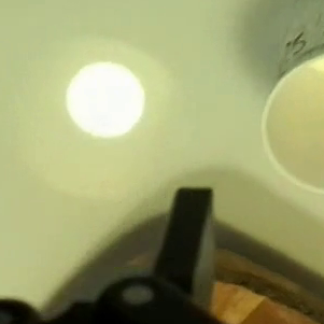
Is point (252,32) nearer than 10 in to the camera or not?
no

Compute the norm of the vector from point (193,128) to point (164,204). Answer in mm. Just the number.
72

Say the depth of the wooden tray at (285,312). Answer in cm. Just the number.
57.0

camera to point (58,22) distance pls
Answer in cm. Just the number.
50.1

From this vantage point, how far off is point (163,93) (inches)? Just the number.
20.6

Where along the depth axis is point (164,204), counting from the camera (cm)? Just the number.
58.0

